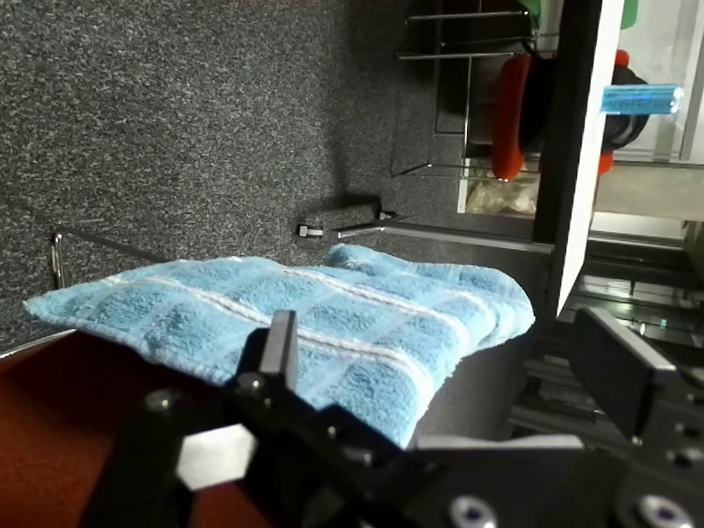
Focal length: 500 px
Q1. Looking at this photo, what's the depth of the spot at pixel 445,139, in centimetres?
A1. 253.2

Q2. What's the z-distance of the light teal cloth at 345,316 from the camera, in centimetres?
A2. 26.6

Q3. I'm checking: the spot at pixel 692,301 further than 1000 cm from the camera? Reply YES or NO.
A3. NO

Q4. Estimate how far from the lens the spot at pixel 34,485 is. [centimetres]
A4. 21.9

